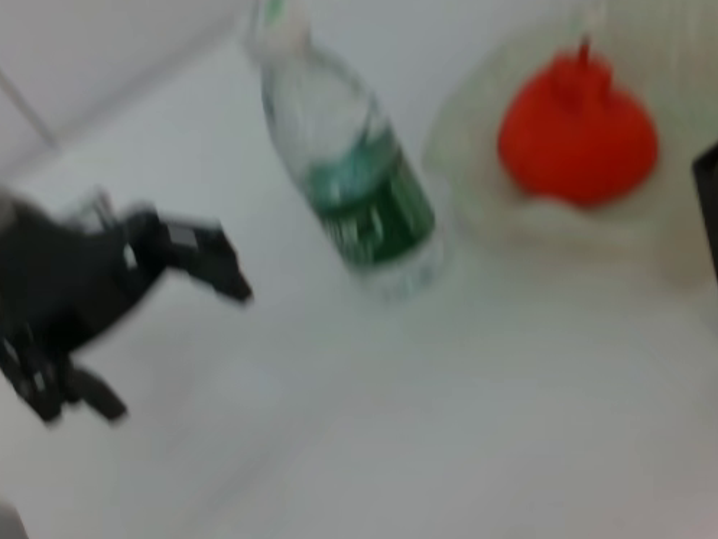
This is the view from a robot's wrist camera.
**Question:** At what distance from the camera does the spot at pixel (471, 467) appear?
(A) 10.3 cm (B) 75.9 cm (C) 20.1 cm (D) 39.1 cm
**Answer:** (D) 39.1 cm

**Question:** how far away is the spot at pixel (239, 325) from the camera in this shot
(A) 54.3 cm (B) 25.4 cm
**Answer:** (A) 54.3 cm

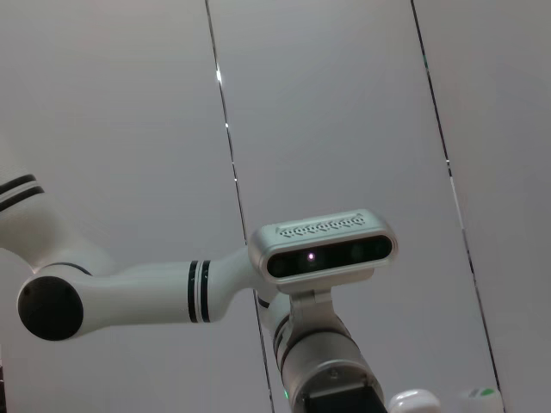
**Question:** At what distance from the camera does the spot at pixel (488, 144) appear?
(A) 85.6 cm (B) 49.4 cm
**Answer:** (A) 85.6 cm

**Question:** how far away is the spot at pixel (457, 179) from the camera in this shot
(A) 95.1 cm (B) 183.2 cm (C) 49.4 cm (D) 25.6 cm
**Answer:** (A) 95.1 cm

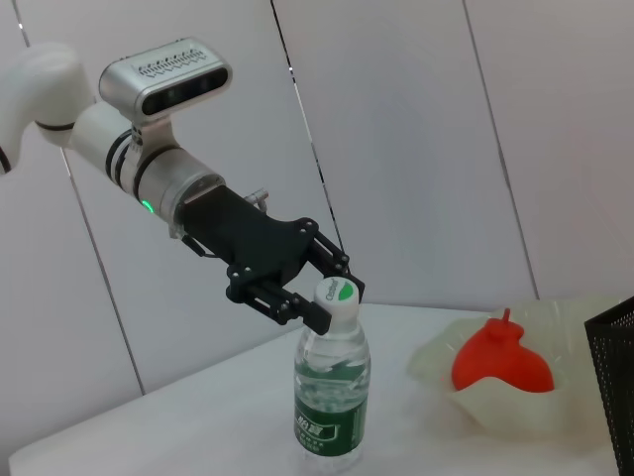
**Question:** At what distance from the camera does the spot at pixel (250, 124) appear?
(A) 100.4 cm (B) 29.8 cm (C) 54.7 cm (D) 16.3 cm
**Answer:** (A) 100.4 cm

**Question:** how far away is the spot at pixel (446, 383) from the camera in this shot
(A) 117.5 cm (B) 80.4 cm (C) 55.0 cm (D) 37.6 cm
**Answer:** (C) 55.0 cm

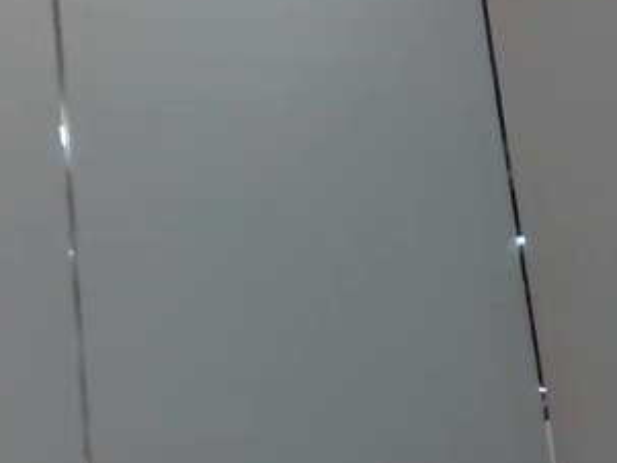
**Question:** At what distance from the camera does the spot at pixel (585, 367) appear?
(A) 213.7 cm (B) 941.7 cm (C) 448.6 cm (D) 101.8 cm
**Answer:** (D) 101.8 cm

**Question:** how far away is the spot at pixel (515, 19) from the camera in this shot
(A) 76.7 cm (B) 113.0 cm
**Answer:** (B) 113.0 cm

